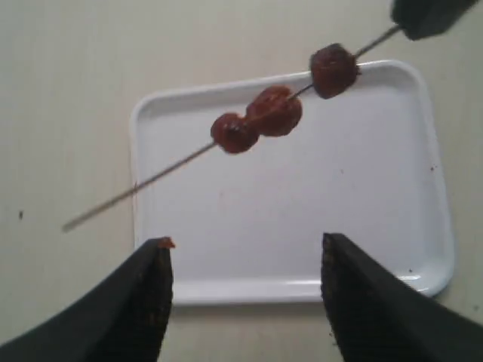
To get the skewer @ (96, 210) centred in the shot as soon as possible, should the camera turn left or right?
Answer: Left.
Scanning the photo from its left edge to its right, does the centre come after or before the skewer @ (96, 210)?
Answer: After.
